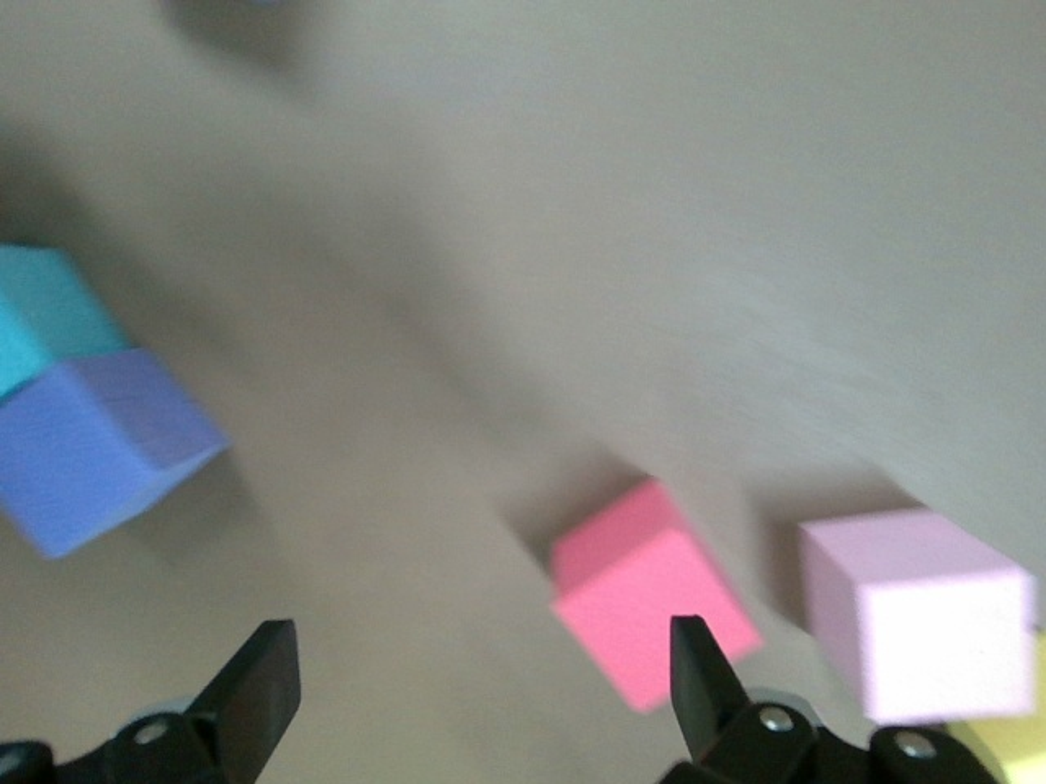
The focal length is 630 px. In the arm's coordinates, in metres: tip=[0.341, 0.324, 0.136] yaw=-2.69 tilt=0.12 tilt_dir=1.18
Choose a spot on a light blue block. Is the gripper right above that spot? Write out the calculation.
Light blue block: pixel (53, 319)
Spot straight below the gripper: (527, 461)
Gap right in the image ≈ -0.197 m
Gap up in the image ≈ 0.073 m
Image right, in the arm's axes = (cos(yaw), sin(yaw)) = (cos(-2.69), sin(-2.69)) = (-0.900, -0.436)
Image up, in the arm's axes = (-sin(yaw), cos(yaw)) = (0.436, -0.900)
Move = gap right × image right + gap up × image up = -0.197 × (-0.900, -0.436) + 0.073 × (0.436, -0.900) = (0.209, 0.020) m
New position = tip + move = (0.341, 0.324) + (0.209, 0.020) = (0.550, 0.344) m
Length of the move = √(0.209² + 0.020²) = 0.210 m
Lined up (within 0.02 m)? 0.210 ≥ 0.02, so no
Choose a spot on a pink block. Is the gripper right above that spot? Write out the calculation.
Pink block: pixel (630, 570)
Spot straight below the gripper: (527, 461)
Gap right in the image ≈ 0.044 m
Gap up in the image ≈ -0.026 m
Image right, in the arm's axes = (cos(yaw), sin(yaw)) = (cos(-2.69), sin(-2.69)) = (-0.900, -0.436)
Image up, in the arm's axes = (-sin(yaw), cos(yaw)) = (0.436, -0.900)
Move = gap right × image right + gap up × image up = 0.044 × (-0.900, -0.436) + (-0.026) × (0.436, -0.900) = (-0.051, 0.004) m
New position = tip + move = (0.341, 0.324) + (-0.051, 0.004) = (0.290, 0.328) m
Length of the move = √((-0.051)² + 0.004²) = 0.051 m
Lined up (within 0.02 m)? 0.051 ≥ 0.02, so no
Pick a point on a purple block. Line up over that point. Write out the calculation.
Purple block: pixel (103, 433)
Spot straight below the gripper: (527, 461)
Gap right in the image ≈ -0.162 m
Gap up in the image ≈ 0.030 m
Image right, in the arm's axes = (cos(yaw), sin(yaw)) = (cos(-2.69), sin(-2.69)) = (-0.900, -0.436)
Image up, in the arm's axes = (-sin(yaw), cos(yaw)) = (0.436, -0.900)
Move = gap right × image right + gap up × image up = -0.162 × (-0.900, -0.436) + 0.030 × (0.436, -0.900) = (0.159, 0.044) m
New position = tip + move = (0.341, 0.324) + (0.159, 0.044) = (0.500, 0.368) m
Length of the move = √(0.159² + 0.044²) = 0.165 m
Lined up before moving (within 0.02 m)? 0.165 ≥ 0.02, so no
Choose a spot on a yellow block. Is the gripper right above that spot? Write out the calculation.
Yellow block: pixel (1007, 743)
Spot straight below the gripper: (527, 461)
Gap right in the image ≈ 0.204 m
Gap up in the image ≈ -0.108 m
Image right, in the arm's axes = (cos(yaw), sin(yaw)) = (cos(-2.69), sin(-2.69)) = (-0.900, -0.436)
Image up, in the arm's axes = (-sin(yaw), cos(yaw)) = (0.436, -0.900)
Move = gap right × image right + gap up × image up = 0.204 × (-0.900, -0.436) + (-0.108) × (0.436, -0.900) = (-0.231, 0.008) m
New position = tip + move = (0.341, 0.324) + (-0.231, 0.008) = (0.110, 0.332) m
Length of the move = √((-0.231)² + 0.008²) = 0.231 m
Lined up (within 0.02 m)? 0.231 ≥ 0.02, so no
